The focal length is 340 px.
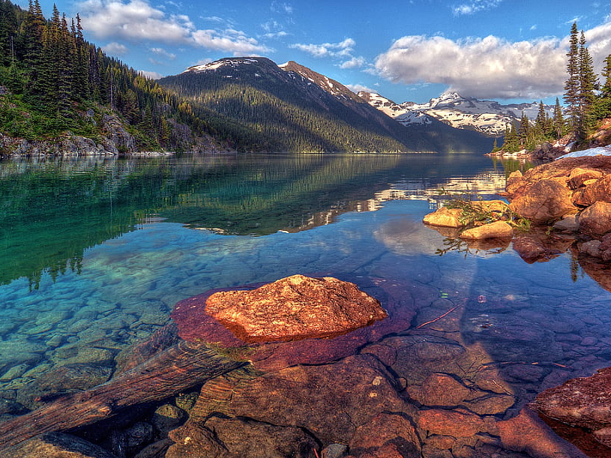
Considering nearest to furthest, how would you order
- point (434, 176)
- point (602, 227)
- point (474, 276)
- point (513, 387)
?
point (513, 387), point (474, 276), point (602, 227), point (434, 176)

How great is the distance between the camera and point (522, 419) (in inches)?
177

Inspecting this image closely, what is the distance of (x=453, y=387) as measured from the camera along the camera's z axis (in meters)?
5.23

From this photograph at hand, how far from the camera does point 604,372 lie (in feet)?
16.2

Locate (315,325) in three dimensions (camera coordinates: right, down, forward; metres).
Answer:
(0.22, 2.03, 7.06)

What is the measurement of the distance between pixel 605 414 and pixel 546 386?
3.77 feet

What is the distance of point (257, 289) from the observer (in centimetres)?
824

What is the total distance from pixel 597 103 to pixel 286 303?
8137cm

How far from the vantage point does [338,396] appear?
502 cm

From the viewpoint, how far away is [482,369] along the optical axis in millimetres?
5754

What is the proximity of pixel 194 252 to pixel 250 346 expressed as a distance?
22.9ft

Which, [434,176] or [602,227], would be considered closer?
[602,227]

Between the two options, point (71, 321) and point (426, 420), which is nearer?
point (426, 420)

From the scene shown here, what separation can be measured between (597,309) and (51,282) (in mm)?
14080

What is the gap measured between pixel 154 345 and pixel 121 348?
595mm

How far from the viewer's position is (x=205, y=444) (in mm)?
4052

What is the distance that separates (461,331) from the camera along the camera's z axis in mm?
7058

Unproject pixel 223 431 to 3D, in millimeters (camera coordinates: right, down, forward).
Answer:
(-1055, 2595, 4299)

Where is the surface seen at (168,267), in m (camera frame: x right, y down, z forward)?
(-4.46, 1.27, 10.99)

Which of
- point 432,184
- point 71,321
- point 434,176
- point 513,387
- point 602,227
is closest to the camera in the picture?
point 513,387

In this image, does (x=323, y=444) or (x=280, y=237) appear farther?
(x=280, y=237)

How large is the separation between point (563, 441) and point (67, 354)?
777 cm

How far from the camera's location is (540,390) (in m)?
5.14
